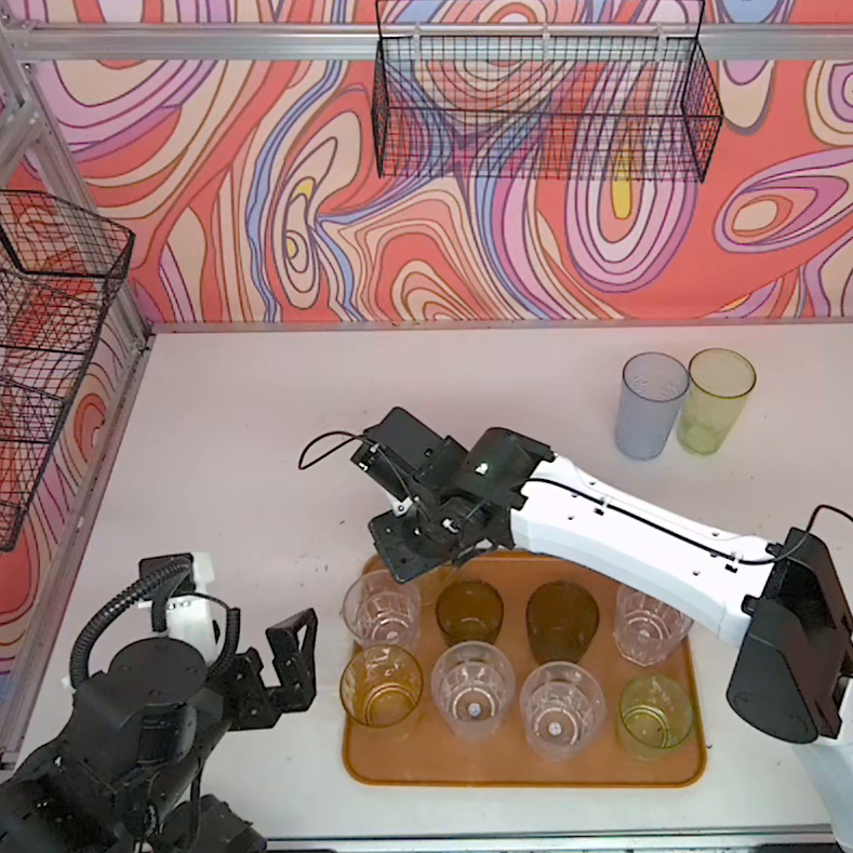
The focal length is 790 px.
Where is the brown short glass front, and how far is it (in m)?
(466, 609), 0.858 m
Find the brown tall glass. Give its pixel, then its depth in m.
(561, 616), 0.856 m
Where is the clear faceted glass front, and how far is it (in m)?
(472, 682), 0.870 m
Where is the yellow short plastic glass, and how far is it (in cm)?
(381, 685), 87.0 cm
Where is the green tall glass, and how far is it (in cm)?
(720, 380), 98.3 cm
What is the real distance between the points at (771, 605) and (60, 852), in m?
0.440
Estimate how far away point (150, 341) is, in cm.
123.4
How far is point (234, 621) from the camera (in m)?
0.555
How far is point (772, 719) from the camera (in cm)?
54.3
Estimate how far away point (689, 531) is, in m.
0.543
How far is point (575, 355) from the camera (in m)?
1.245
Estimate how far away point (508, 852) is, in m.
0.783
